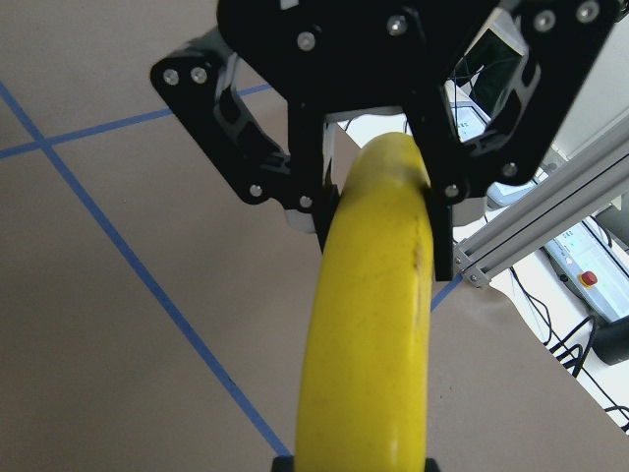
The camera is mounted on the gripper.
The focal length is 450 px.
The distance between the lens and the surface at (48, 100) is 19.5 inches.
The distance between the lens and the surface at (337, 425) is 4.3 inches.
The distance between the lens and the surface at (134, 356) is 15.3 inches.
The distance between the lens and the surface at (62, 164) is 18.1 inches.
